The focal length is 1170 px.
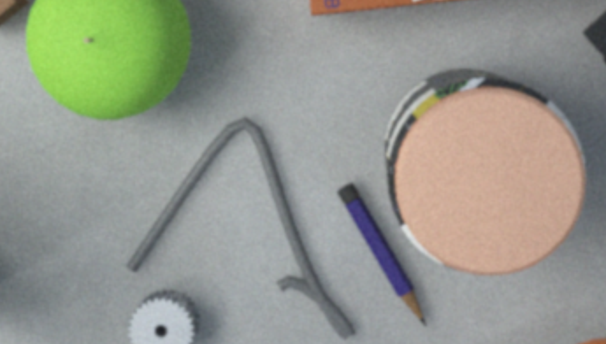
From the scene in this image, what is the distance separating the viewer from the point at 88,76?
21.67 inches

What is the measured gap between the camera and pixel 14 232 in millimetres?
636

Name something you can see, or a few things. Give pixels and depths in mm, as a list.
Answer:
- pencil (380, 248): 616 mm

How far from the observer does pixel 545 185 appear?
47.5cm

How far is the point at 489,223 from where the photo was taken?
0.478m

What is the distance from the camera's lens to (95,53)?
0.547 m

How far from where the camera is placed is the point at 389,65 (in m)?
0.613

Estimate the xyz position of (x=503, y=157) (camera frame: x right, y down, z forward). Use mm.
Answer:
(81, -6, 475)

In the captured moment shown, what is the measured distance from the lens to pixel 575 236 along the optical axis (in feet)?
2.029

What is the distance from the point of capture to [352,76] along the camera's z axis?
615mm
